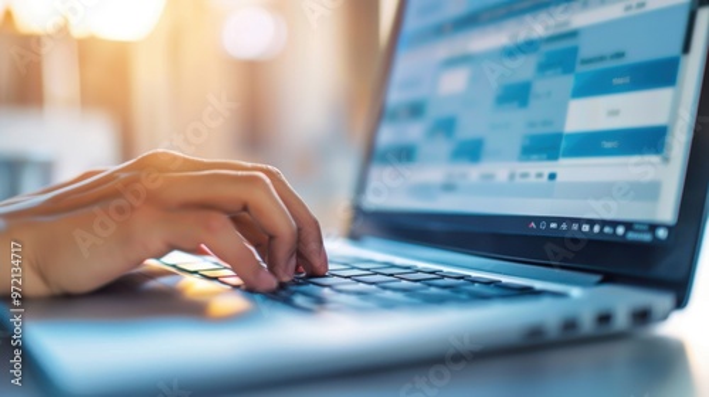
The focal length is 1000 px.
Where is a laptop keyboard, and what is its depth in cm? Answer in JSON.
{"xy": [370, 284], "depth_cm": 56.2}
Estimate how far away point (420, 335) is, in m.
0.456
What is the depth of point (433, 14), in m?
0.802
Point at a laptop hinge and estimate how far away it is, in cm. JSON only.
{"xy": [478, 263], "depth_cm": 64.6}
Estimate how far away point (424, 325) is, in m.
0.461
